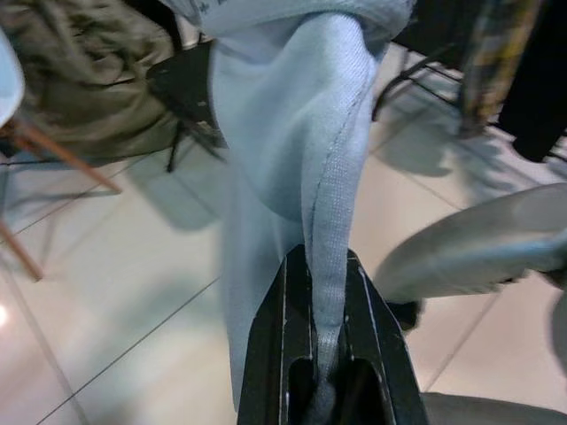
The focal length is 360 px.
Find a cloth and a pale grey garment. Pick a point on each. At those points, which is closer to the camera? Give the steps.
Cloth: pixel (505, 22), depth ~ 87.1 cm
Pale grey garment: pixel (292, 80), depth ~ 9.3 cm
Comparison: 9.3 < 87.1
Closer: pale grey garment
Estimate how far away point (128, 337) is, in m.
0.884
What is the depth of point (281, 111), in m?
0.099
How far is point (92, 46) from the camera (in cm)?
96.8
